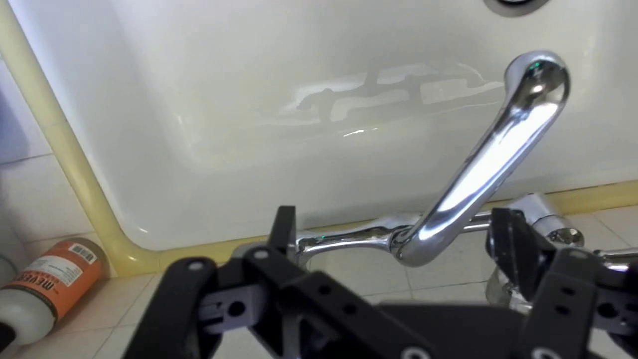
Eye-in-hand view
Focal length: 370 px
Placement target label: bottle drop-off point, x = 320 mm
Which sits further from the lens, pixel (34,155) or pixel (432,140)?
pixel (432,140)
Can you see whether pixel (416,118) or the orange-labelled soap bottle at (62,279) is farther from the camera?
pixel (416,118)
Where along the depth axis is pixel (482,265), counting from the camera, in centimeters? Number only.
37.5
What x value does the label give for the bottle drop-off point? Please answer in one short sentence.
The label gives an x value of 320 mm.
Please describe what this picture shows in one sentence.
The picture shows a white sink with a chrome faucet extending over it, a bottle with an orange label lying on the tiles to the left, and black gripper parts in the foreground.
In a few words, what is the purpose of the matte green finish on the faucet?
The faucet is shiny chrome, not green.
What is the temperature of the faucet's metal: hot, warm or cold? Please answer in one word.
Unknown
